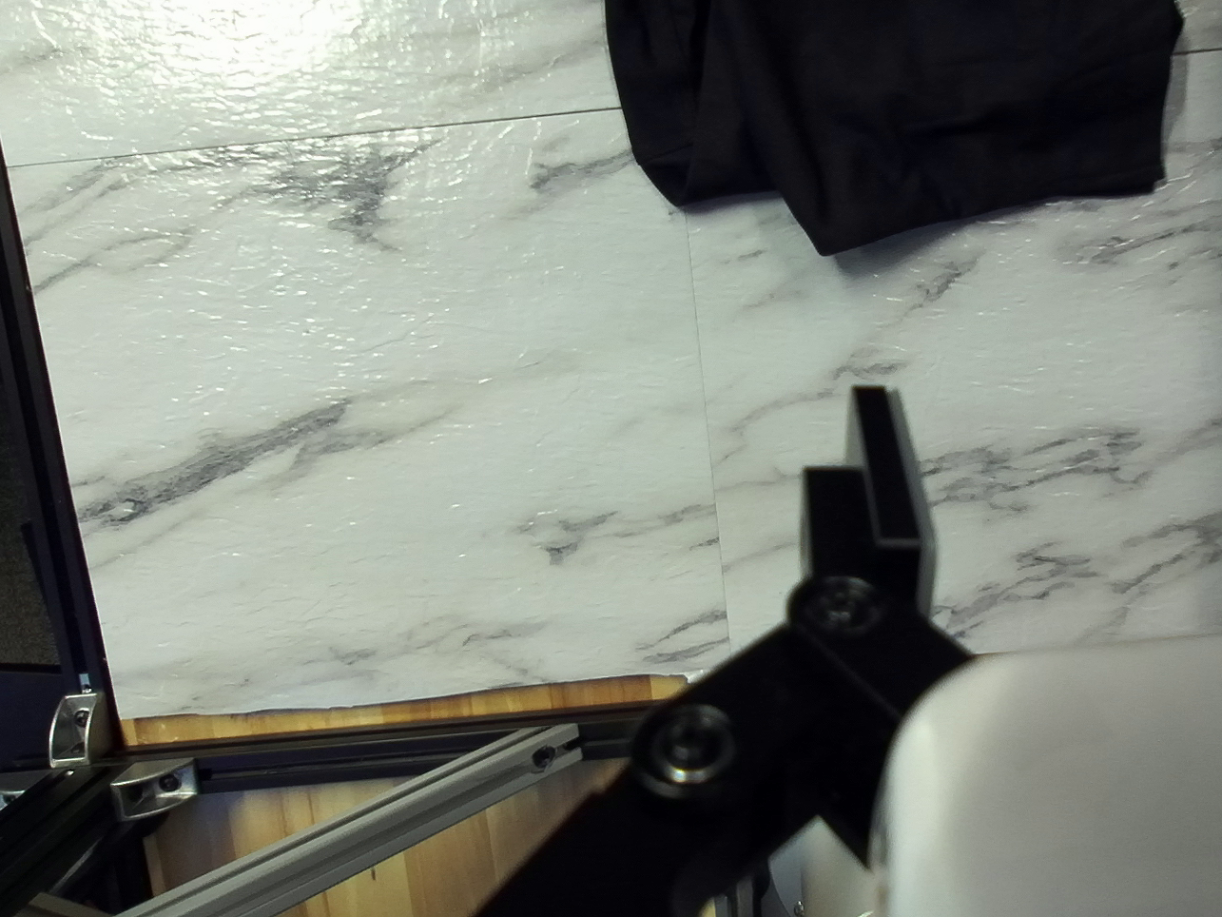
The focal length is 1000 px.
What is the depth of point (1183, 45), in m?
0.45
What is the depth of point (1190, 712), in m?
0.07
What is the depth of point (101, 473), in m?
0.48
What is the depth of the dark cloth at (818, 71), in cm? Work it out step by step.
Real size: about 24.7 cm
Edge pixels: (614, 71), (1168, 71)
Size in the image = 1168 - 614 = 554 px
Depth = focal length * real size / size in the image = 1000 * 24.7 / 554 = 44.6 cm
